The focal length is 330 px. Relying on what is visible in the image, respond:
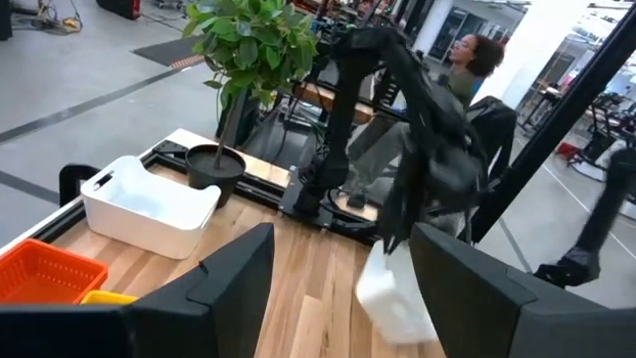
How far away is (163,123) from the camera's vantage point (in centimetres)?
256.6

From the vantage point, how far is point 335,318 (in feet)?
1.911

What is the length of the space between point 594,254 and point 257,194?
76.7cm

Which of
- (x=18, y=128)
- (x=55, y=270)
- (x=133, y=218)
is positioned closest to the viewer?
(x=55, y=270)

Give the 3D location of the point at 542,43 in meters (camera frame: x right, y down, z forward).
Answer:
(2.822, -1.703, 4.125)

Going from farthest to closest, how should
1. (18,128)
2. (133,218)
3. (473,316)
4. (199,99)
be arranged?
(199,99) → (18,128) → (133,218) → (473,316)

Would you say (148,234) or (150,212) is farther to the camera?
(150,212)

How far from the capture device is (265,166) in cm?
90.7

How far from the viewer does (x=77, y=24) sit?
354.6cm

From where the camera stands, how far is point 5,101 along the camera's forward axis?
2.152 metres

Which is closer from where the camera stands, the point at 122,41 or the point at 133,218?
the point at 133,218

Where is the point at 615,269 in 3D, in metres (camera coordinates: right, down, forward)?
(2.935, 0.894, 3.224)

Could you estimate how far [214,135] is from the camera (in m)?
2.654

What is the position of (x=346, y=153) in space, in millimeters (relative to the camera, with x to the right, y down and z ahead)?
(58, -51, 684)

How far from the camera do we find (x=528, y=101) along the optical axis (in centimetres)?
456.6

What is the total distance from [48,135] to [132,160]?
6.353 feet

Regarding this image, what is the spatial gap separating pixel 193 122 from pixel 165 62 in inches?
48.84

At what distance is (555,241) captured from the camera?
122.97 inches

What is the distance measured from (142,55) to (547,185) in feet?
17.025

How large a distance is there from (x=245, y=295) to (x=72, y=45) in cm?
410.0

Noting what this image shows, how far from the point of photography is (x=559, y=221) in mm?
3546

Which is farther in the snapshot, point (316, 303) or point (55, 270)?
point (316, 303)

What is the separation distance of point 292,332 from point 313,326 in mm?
39
